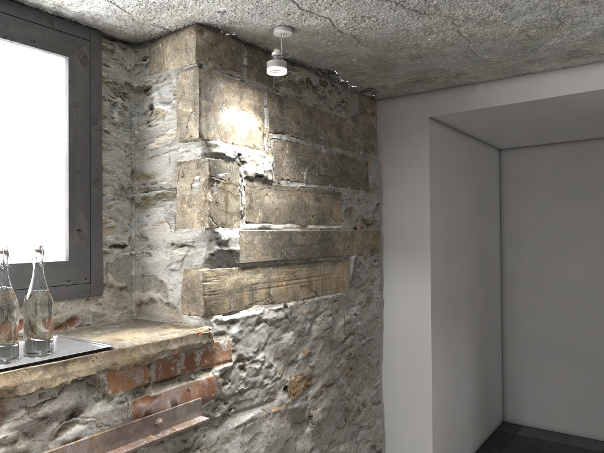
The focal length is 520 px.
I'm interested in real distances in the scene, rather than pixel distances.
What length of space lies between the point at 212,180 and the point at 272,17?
1.98ft

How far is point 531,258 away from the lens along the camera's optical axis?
375 cm

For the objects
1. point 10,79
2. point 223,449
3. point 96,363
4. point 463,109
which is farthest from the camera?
point 463,109

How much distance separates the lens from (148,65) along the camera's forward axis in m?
2.01

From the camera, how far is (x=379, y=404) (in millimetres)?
2870

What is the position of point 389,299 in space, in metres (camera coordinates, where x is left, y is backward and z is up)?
(-0.49, -2.90, -0.40)

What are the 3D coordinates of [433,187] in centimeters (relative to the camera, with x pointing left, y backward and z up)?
(-71, -282, 21)

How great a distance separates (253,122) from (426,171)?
1128mm

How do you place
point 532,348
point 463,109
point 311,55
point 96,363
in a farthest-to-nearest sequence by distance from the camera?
point 532,348, point 463,109, point 311,55, point 96,363

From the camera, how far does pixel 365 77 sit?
252cm

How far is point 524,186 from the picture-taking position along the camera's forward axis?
3788 millimetres

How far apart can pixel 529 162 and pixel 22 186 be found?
10.8 ft

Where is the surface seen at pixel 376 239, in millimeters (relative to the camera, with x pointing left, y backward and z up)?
(-406, -2847, -69)

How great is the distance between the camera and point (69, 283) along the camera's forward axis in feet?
5.91

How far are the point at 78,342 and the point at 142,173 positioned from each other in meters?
0.71

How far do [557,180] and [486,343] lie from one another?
4.08 ft

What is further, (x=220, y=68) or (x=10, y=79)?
(x=220, y=68)

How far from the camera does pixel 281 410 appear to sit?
2.13 metres

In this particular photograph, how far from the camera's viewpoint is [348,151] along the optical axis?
104 inches

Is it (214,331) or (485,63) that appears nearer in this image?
(214,331)

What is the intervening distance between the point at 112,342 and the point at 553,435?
10.6 feet

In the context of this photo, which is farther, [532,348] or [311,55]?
[532,348]

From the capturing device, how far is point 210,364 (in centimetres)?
182
